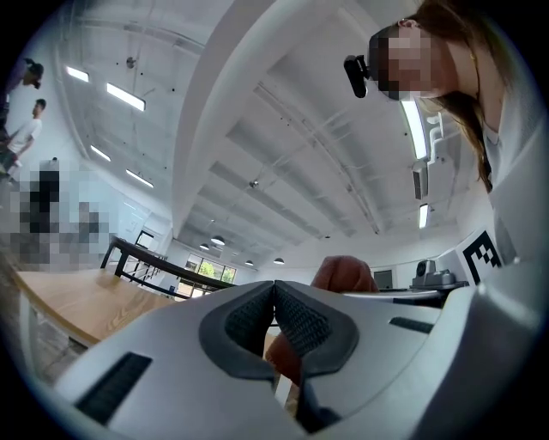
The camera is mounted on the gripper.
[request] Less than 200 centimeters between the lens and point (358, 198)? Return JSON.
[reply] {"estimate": false}
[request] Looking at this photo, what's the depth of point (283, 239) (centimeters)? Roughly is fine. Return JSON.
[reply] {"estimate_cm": 617}
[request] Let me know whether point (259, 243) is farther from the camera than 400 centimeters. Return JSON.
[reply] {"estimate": true}
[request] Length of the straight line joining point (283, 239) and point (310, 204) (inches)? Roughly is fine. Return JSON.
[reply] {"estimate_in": 106}
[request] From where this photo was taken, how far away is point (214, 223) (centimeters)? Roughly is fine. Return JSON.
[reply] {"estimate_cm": 602}
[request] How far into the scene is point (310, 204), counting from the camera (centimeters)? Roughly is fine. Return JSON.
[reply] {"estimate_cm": 399}
